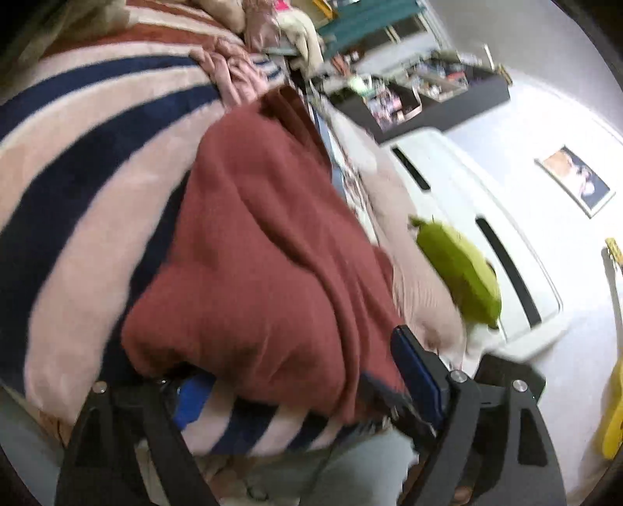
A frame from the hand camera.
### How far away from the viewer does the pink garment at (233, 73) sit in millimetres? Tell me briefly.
The depth is 238 millimeters.

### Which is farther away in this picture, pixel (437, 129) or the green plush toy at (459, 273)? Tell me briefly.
That would be pixel (437, 129).

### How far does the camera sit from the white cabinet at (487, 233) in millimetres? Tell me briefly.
796 millimeters from the camera.

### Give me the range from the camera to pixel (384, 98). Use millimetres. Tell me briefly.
That's 1808 millimeters.

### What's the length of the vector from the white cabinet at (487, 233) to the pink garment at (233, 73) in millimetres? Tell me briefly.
roughly 1020 millimeters

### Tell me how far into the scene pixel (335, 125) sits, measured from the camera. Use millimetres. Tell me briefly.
Roughly 1049 millimeters from the viewpoint.

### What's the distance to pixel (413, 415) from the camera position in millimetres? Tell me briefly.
Around 134 millimeters.

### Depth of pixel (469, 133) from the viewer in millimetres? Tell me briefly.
Depth: 1238 millimeters.

